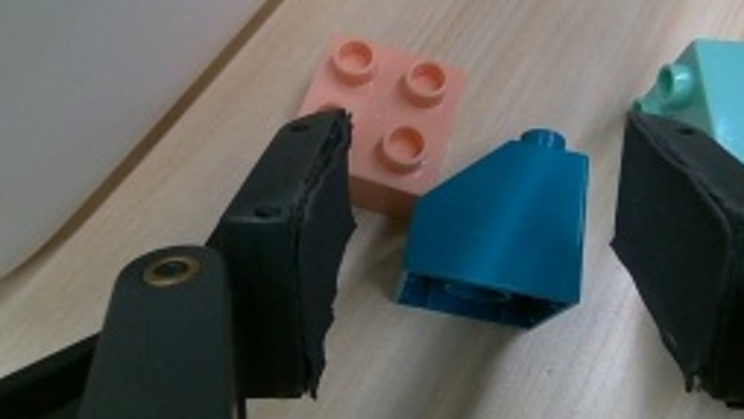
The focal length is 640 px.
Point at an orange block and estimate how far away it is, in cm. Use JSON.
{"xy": [396, 89], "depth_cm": 13.8}
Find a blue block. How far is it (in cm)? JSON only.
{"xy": [496, 232], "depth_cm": 11.4}
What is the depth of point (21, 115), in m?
0.097
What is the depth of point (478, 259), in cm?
11.2
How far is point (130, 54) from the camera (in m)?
0.114
